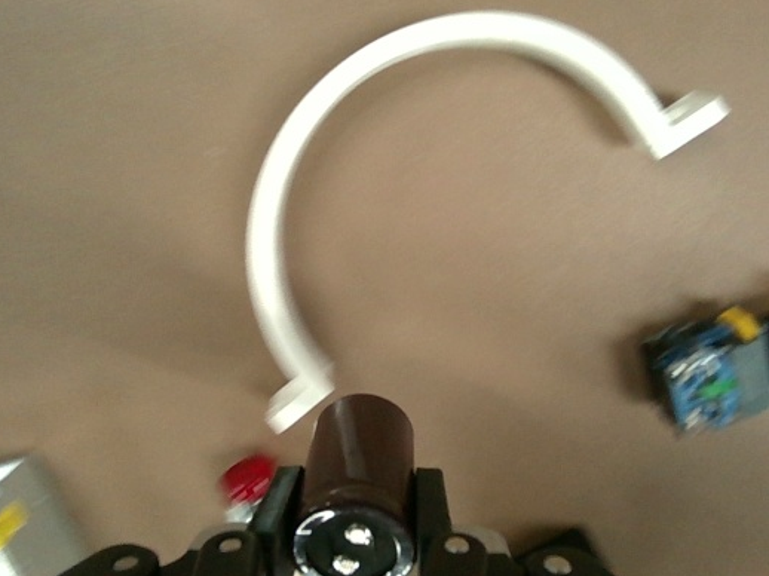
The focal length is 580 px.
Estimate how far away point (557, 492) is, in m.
0.262
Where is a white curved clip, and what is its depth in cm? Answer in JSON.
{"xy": [661, 128], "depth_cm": 19.5}
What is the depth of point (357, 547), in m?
0.132
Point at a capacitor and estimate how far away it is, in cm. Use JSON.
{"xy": [354, 544], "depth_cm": 13.2}
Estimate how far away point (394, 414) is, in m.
0.169
